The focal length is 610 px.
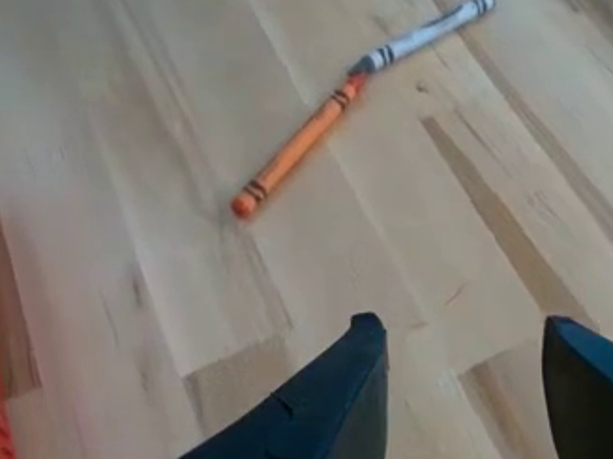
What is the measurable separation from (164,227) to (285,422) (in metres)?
0.205

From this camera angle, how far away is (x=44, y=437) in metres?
0.225

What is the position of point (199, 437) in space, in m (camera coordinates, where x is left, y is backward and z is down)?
(0.036, -0.219, 0.073)

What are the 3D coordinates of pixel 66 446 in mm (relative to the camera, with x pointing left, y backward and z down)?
(80, -223, 74)

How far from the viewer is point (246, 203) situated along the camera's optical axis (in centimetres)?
25.8

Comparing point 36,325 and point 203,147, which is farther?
point 203,147

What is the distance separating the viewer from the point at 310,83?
0.295 metres

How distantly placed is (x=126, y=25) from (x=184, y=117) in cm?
6.8

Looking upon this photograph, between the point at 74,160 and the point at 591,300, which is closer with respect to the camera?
the point at 591,300

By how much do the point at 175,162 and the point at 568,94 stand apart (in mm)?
187

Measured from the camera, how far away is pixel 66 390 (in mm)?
233

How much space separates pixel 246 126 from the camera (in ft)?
0.935

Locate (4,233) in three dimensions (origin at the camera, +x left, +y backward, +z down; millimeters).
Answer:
(119, -267, 2)

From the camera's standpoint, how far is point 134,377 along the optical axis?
0.233 m

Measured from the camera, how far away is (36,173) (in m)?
0.281

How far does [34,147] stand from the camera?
11.32 inches

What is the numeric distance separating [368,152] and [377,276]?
6.1cm

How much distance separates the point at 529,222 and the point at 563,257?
0.021m

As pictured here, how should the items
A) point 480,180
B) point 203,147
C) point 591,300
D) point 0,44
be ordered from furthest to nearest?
1. point 0,44
2. point 203,147
3. point 480,180
4. point 591,300

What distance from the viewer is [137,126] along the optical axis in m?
0.289

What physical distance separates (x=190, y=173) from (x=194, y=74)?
0.187ft

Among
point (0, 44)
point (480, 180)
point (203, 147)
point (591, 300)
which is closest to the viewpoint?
point (591, 300)

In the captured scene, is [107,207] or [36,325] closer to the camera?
[36,325]
